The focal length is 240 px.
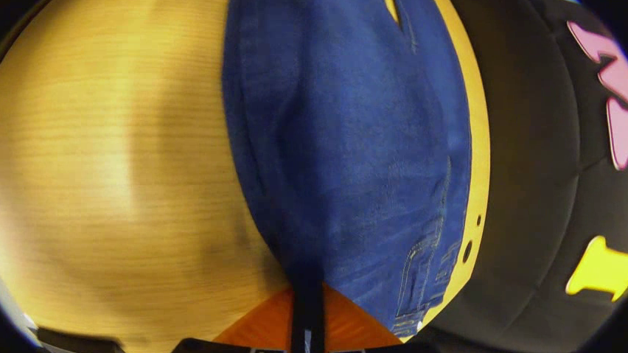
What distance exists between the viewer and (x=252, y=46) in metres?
0.107

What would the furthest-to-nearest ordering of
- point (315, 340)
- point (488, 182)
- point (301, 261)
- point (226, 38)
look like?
point (488, 182)
point (301, 261)
point (226, 38)
point (315, 340)

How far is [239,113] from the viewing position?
0.110 m

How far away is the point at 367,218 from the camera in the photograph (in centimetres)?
15.6

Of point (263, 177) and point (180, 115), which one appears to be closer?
point (180, 115)

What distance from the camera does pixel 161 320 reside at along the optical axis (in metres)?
0.083

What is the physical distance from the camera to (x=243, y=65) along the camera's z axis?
4.25 inches

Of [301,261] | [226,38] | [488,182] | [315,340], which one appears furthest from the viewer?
[488,182]

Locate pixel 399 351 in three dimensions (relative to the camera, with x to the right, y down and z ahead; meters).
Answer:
(0.032, 0.071, 0.058)

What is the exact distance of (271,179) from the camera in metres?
0.118

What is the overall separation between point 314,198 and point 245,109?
2.62 inches

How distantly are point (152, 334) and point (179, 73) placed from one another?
0.157 metres

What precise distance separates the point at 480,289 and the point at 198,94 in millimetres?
737

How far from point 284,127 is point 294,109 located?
12mm

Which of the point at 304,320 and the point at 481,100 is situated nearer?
the point at 304,320

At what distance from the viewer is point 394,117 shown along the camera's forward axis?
0.560 ft

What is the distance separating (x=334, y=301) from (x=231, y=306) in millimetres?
59

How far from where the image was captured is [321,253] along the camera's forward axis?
0.443ft

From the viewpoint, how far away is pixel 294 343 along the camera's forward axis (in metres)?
0.072

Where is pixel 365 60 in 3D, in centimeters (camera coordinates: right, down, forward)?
(3.8, -9.7, 15.1)

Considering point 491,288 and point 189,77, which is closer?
point 189,77

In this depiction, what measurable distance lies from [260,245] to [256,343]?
0.203 ft

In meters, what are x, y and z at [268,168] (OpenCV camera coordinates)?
(-0.023, -0.005, 0.117)
